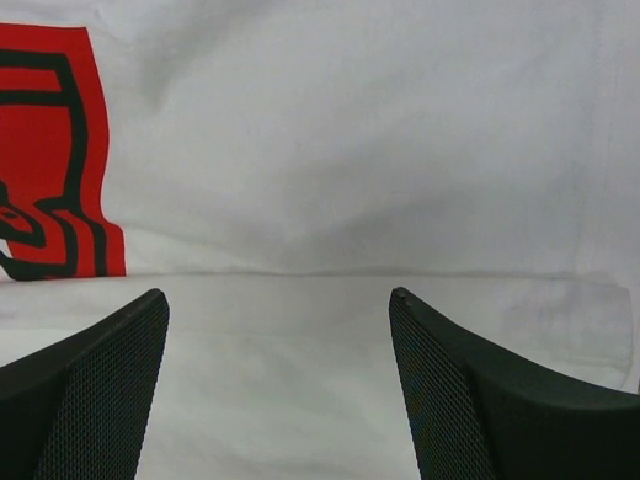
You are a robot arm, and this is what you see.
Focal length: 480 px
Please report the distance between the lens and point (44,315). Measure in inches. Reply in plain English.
Measured from the camera, point (44,315) is 9.4 inches away.
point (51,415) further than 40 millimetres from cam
Yes
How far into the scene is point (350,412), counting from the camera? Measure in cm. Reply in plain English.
Looking through the camera, point (350,412) is about 22.0 centimetres away.
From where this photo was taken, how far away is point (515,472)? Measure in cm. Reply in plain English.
Point (515,472) lies at roughly 6.8 centimetres from the camera.
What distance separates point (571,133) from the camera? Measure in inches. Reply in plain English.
Point (571,133) sits 6.9 inches from the camera.
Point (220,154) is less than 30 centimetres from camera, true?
Yes
